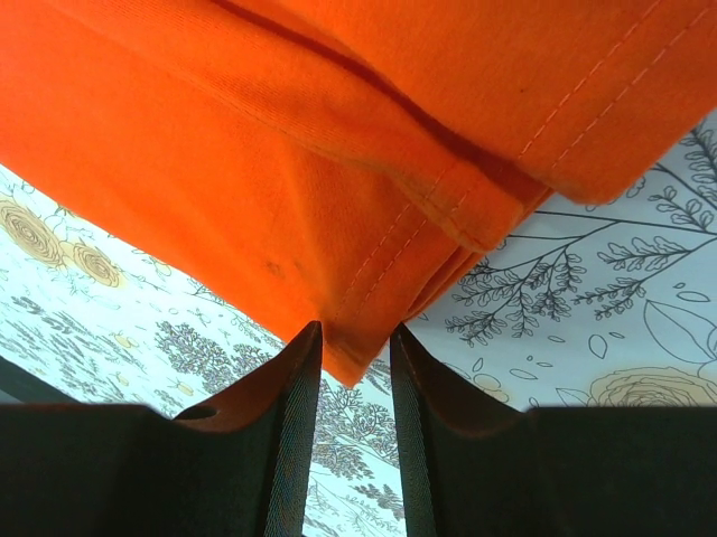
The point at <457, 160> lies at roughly 9.6 cm from the camera.
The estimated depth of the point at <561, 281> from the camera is 11.8 cm.
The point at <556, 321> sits 12.8 cm from the camera.
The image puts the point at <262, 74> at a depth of 10.4 cm.
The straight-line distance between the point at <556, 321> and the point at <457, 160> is 6.2 cm.
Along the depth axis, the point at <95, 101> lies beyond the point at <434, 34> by 5.3 cm.
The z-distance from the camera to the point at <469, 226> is 9.6 cm.
